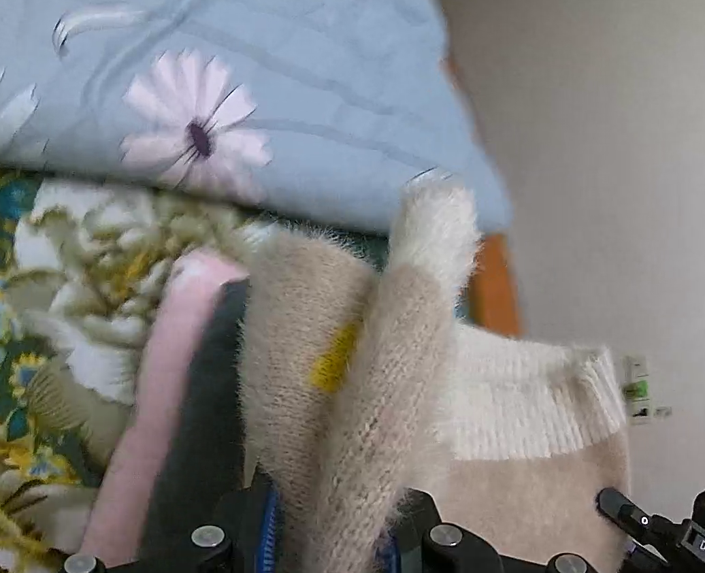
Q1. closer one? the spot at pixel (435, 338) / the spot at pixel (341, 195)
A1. the spot at pixel (435, 338)

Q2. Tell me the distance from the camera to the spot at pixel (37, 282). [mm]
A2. ~228 mm

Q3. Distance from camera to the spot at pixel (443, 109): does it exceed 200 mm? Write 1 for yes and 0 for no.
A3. 1

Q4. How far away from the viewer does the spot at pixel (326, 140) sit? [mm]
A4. ~361 mm

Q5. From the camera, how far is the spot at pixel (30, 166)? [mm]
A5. ~236 mm

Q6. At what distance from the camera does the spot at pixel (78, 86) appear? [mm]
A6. ~239 mm

